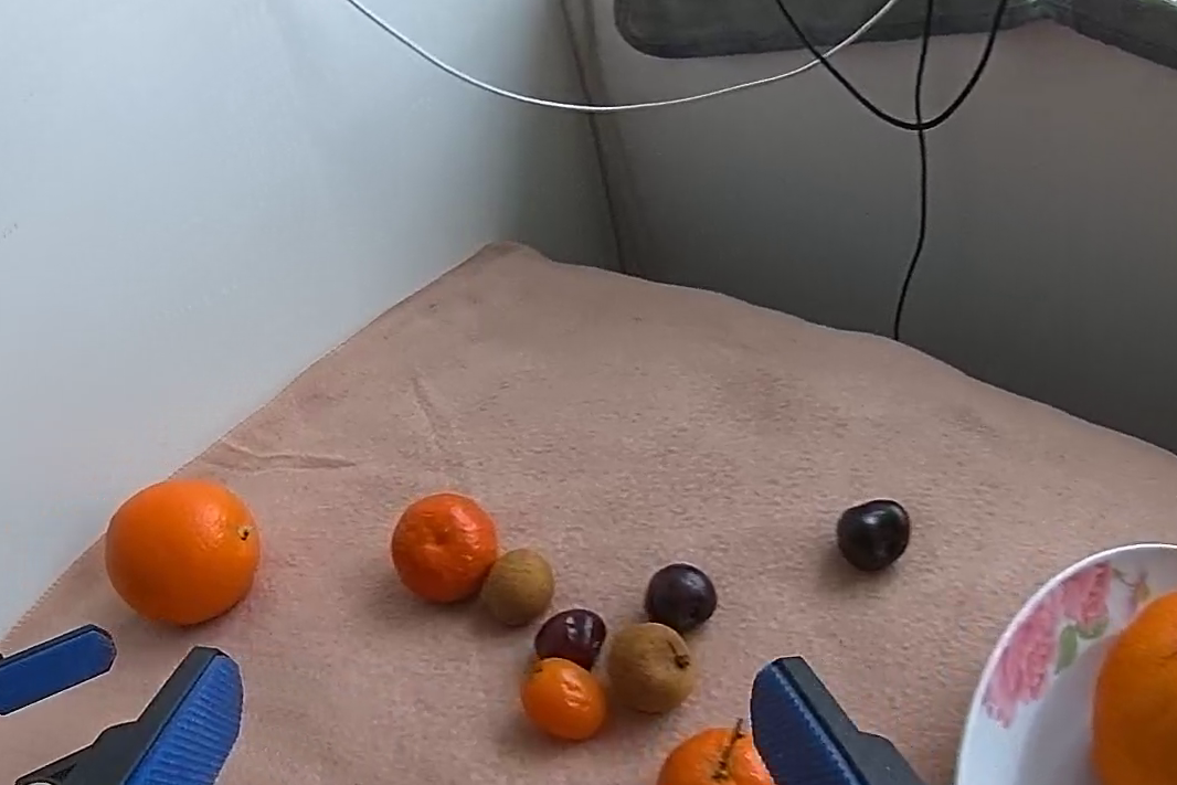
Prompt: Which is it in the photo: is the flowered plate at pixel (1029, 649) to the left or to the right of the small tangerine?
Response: right

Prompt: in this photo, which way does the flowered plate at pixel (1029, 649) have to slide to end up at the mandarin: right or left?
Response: left

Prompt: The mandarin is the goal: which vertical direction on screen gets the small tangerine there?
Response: up

